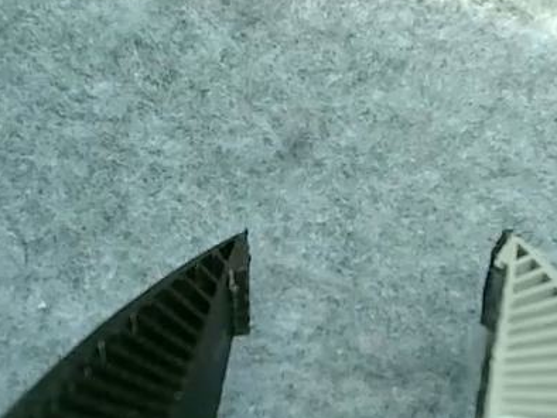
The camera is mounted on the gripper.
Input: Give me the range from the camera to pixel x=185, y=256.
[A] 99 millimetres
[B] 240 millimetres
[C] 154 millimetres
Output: [C] 154 millimetres
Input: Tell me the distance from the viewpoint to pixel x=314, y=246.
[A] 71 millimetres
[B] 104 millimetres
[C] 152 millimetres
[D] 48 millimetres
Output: [C] 152 millimetres
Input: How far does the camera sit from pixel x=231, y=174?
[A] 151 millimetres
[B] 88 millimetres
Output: [A] 151 millimetres
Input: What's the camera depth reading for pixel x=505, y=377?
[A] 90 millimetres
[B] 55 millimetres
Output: [A] 90 millimetres
